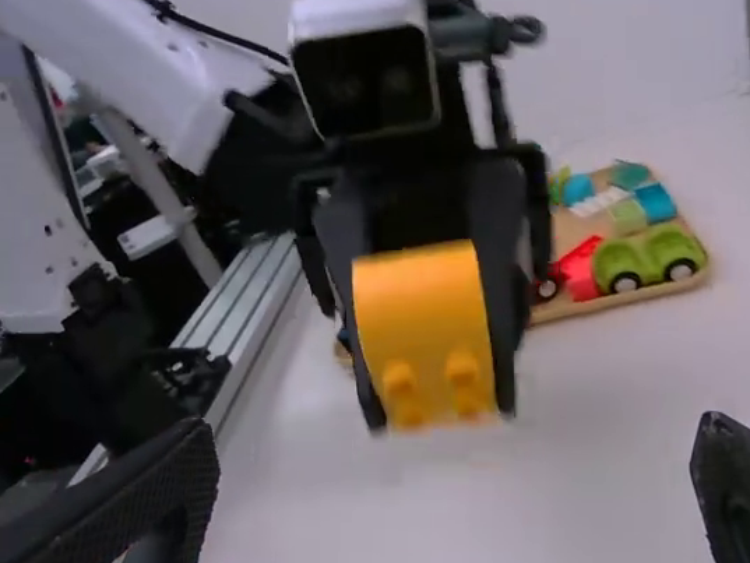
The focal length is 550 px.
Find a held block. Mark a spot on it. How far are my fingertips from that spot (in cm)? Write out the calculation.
Where the fingertips would meet: at (452, 446), depth ≈ 9.5 cm
Held block: at (422, 335), depth ≈ 13.7 cm
Ahead = object depth − fingertip depth = 13.7 − 9.5 = 4.2 cm
Right of the fingertips ≈ -0.7 cm
Down from the fingertips ≈ -1.2 cm
Total distance = √(ahead² + right² + down²) = √(4.2² + (-0.7)² + (-1.2)²) = 4.4 cm
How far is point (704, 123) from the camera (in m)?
0.754
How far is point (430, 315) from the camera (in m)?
0.136
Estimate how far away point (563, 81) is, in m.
0.798
